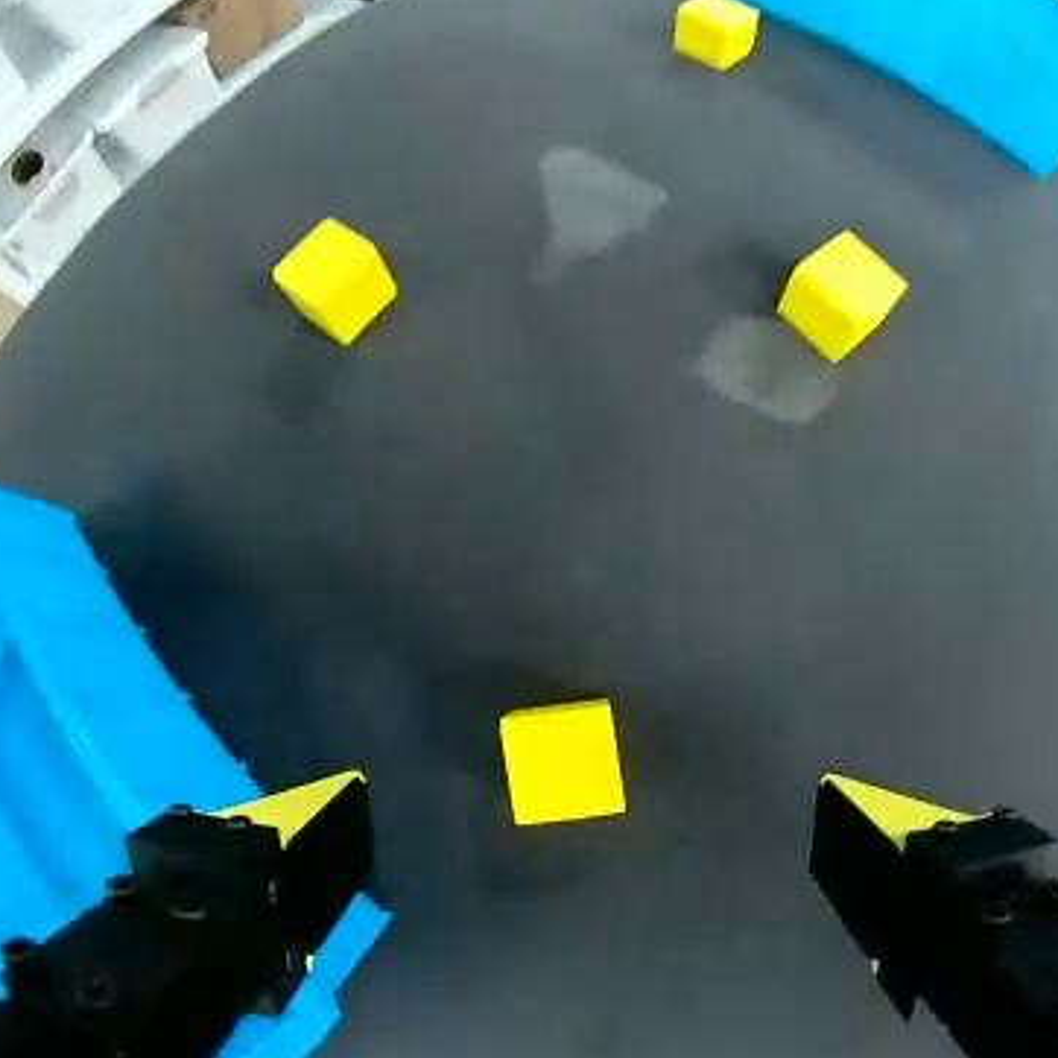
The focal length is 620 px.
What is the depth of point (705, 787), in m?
0.18
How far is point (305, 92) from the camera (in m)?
0.24
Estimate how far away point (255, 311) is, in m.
0.21
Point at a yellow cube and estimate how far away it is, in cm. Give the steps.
Position in the image: (556, 749)
Edges: (506, 771), (616, 755)
Size in pixels = sqrt((616 - 506)**2 + (771 - 755)**2) = 111 px
Physical size ~ 3.0 cm
Distance from the camera = focal length * physical size / size in pixels = 620 * 3.0 / 111 = 16.8 cm
